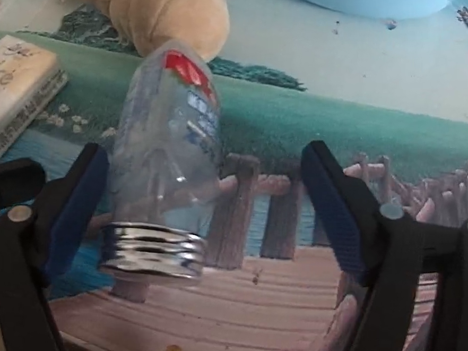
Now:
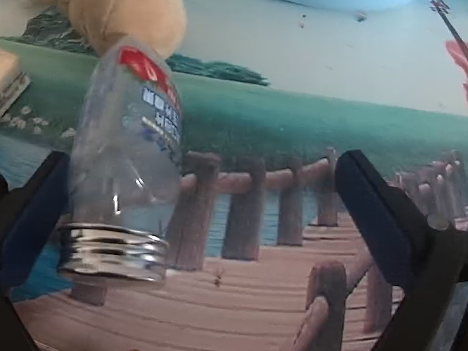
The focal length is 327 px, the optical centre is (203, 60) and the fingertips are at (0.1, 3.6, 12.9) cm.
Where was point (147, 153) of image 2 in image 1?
[191, 155]
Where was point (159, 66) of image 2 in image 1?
[202, 70]
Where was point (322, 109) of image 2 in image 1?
[356, 115]
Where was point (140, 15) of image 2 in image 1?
[188, 19]
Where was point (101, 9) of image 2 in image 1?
[149, 11]
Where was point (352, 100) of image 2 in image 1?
[384, 108]
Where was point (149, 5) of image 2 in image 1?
[197, 9]
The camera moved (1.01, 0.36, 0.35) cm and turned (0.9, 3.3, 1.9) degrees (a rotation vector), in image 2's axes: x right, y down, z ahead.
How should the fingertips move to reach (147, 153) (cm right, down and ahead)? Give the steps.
Match in image 1: (191, 155)
Lens distortion: too large to triangulate
Depth ~ 8.9 cm
Right of the camera = (x - centre x) * depth / focal length = (147 - 203) * 8.9 / 327 = -1.5 cm
Down from the camera = (y - centre y) * depth / focal length = (153 - 60) * 8.9 / 327 = 2.5 cm
Offset = (right, down, depth) - fingertips = (-1.5, 2.5, 8.9) - (0.1, 3.6, 12.9) = (-1.6, -1.1, -4.0) cm
Between the fingers? no
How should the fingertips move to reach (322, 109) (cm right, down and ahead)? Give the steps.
Match in image 1: (356, 115)
Lens distortion: too large to triangulate
Depth ~ 13.7 cm
Right of the camera ~ 5.3 cm
Down from the camera ~ 2.1 cm
Offset = (right, down, depth) - fingertips = (5.3, 2.1, 13.7) - (0.1, 3.6, 12.9) = (5.2, -1.5, 0.8) cm
Between the fingers? no
